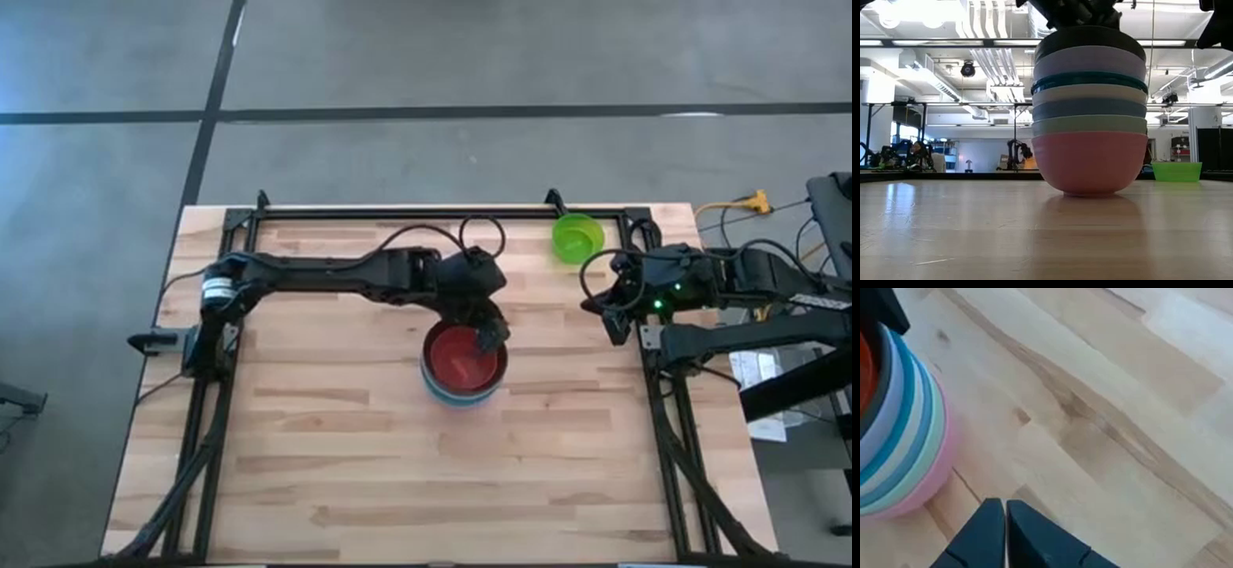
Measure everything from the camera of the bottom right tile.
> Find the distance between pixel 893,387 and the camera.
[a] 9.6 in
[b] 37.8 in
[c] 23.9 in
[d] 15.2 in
[a] 9.6 in
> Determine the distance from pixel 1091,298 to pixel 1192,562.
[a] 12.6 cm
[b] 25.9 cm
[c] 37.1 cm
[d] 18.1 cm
[b] 25.9 cm
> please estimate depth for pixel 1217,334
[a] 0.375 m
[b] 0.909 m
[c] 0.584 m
[a] 0.375 m
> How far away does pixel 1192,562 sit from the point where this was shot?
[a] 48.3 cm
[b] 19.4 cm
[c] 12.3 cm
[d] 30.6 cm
[d] 30.6 cm
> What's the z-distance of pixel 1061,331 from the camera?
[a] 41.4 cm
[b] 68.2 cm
[a] 41.4 cm
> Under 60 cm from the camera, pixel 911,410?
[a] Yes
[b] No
[a] Yes
